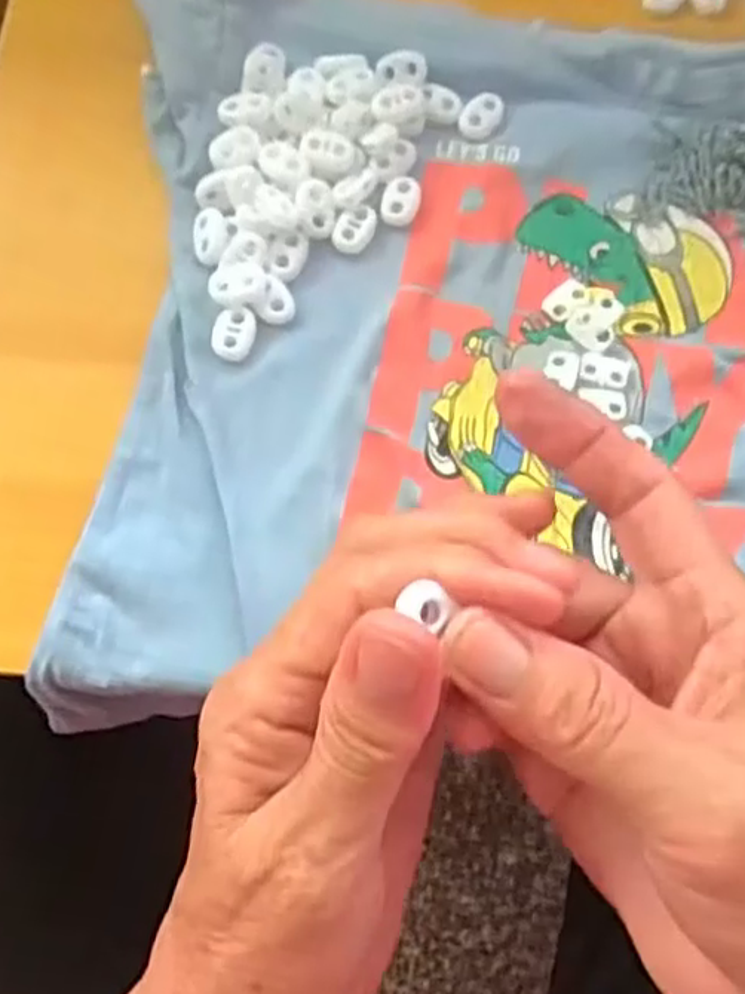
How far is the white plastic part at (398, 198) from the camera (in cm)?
36.6
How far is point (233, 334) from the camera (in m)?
0.345
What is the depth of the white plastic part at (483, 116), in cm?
38.4
